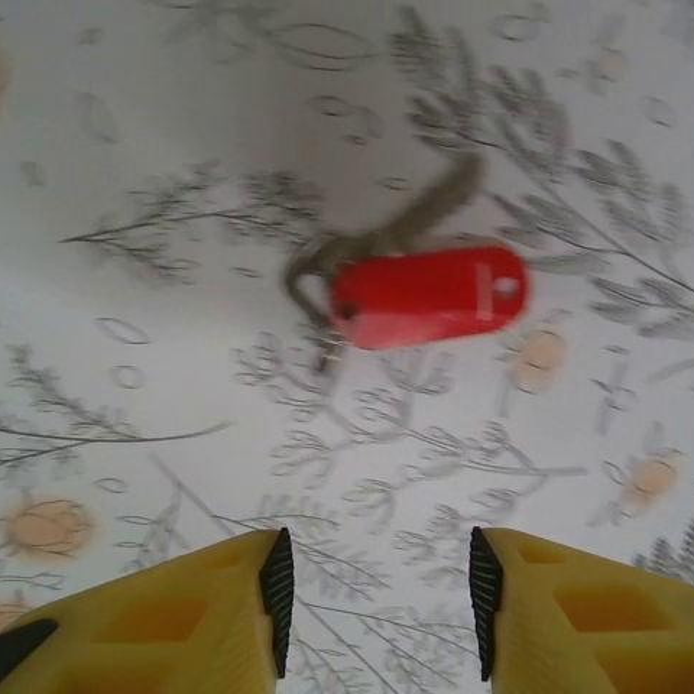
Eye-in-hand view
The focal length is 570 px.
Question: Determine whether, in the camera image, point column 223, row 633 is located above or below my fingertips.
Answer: Point column 223, row 633 appears below the fingertips in the camera image.

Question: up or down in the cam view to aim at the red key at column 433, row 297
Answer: Go up.

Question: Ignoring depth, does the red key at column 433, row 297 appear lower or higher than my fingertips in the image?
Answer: The red key at column 433, row 297 is higher in the image.

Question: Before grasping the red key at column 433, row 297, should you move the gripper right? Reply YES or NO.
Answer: YES

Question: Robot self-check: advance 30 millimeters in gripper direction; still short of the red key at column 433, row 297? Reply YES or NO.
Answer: YES

